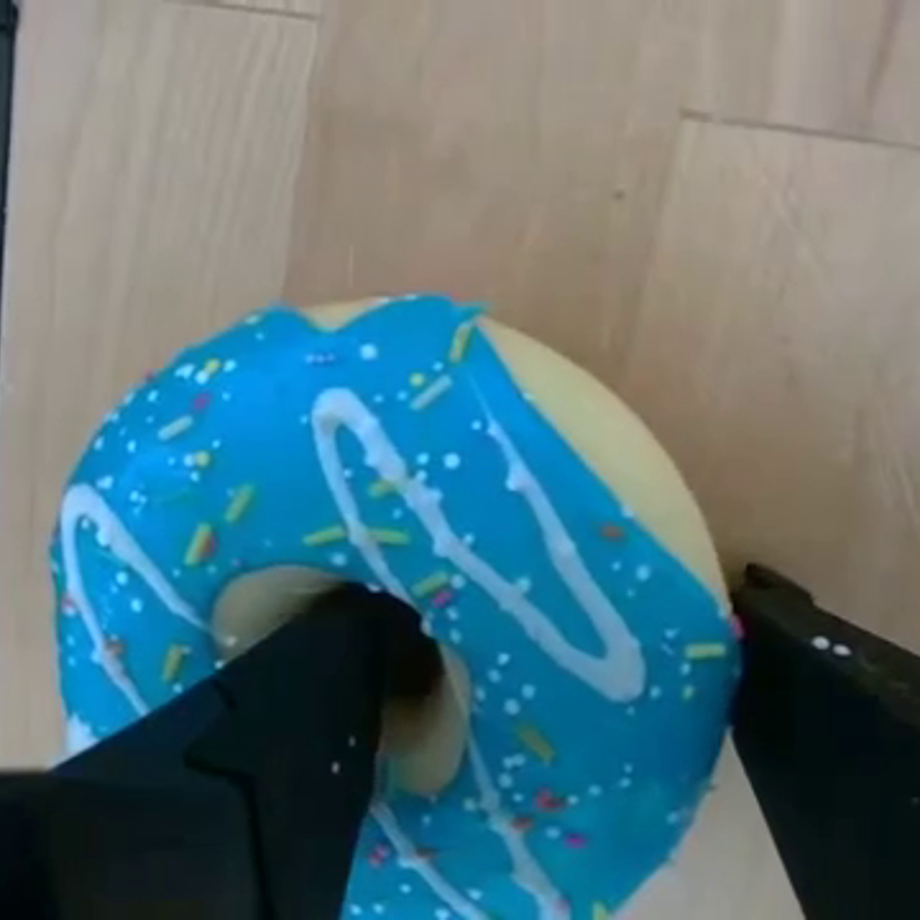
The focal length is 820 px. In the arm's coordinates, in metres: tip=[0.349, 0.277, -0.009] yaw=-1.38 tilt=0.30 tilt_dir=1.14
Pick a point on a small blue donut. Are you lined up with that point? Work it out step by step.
Small blue donut: at (348, 451)
Going straight down, the gripper lands at: (554, 604)
Offset right in the picture: about -0.015 m
Offset up in the picture: about 0.025 m
Picture right, in the arm's axes = (cos(yaw), sin(yaw)) = (cos(-1.38), sin(-1.38)) = (0.190, -0.982)
Picture up, in the arm's axes = (-sin(yaw), cos(yaw)) = (0.982, 0.190)
Move = offset right * picture right + offset up * picture up = -0.015 * (0.190, -0.982) + 0.025 * (0.982, 0.190) = (0.022, 0.019) m
Target = tip + move = (0.349, 0.277) + (0.022, 0.019) = (0.371, 0.296) m
Distance to move = sqrt(0.022^2 + 0.019^2) = 0.029 m
Lined up (within 0.02 m)? 0.029 >= 0.02, so no
